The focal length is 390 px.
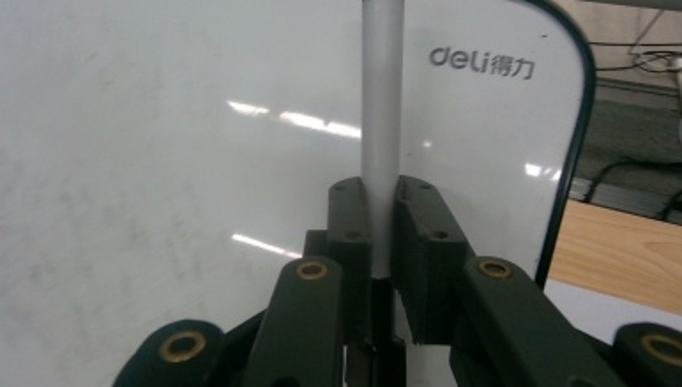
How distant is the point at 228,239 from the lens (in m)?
0.137

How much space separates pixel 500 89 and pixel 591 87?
23mm

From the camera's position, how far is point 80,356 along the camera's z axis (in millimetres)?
159

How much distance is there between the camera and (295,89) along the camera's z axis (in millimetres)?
129

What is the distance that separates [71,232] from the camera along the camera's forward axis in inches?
6.24

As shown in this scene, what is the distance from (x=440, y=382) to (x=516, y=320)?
0.152ft

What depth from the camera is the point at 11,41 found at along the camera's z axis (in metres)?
0.166

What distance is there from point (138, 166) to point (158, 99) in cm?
2.7

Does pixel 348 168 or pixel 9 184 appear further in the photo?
pixel 9 184

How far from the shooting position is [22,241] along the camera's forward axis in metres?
0.167

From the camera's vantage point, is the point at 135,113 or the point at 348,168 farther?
the point at 135,113

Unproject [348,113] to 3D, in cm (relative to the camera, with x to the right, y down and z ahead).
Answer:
(0.3, -2.6, 12.4)

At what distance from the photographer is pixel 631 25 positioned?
152.4 centimetres

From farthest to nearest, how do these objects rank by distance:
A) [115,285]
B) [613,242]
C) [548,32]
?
1. [613,242]
2. [115,285]
3. [548,32]

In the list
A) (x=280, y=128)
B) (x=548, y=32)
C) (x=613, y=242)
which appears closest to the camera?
(x=548, y=32)

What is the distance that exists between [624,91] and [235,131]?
164.6 centimetres

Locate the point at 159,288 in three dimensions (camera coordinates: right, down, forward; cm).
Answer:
(-6.9, 3.6, 14.6)

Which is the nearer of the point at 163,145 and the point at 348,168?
the point at 348,168

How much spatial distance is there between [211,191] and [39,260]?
3.54 inches

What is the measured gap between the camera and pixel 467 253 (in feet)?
0.244

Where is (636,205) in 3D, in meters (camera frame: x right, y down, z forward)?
(0.869, 0.036, 1.109)

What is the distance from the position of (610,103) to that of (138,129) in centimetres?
159.6

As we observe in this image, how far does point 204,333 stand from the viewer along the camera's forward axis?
6.0 cm
